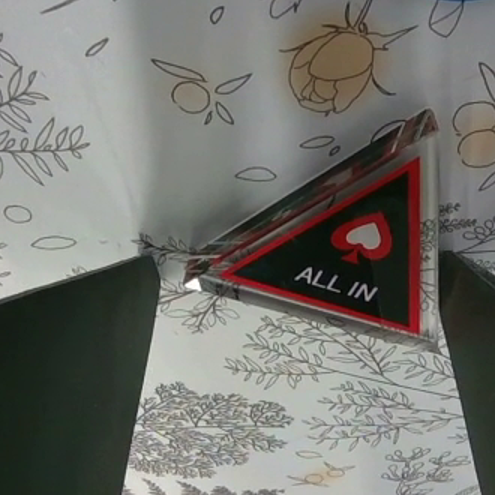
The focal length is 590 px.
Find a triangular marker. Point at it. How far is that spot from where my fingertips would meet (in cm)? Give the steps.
Where the fingertips would meet: at (295, 269), depth ≈ 14.9 cm
Triangular marker: at (347, 261), depth ≈ 13.8 cm
Ahead = object depth − fingertip depth = 13.8 − 14.9 = -1.1 cm
Right of the fingertips ≈ 1.2 cm
Down from the fingertips ≈ -0.3 cm
Distance = √(ahead² + right² + down²) = √((-1.1)² + 1.2² + (-0.3)²) = 1.7 cm
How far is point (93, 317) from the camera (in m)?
0.104
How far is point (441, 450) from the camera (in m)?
0.208
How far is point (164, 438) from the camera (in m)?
0.203
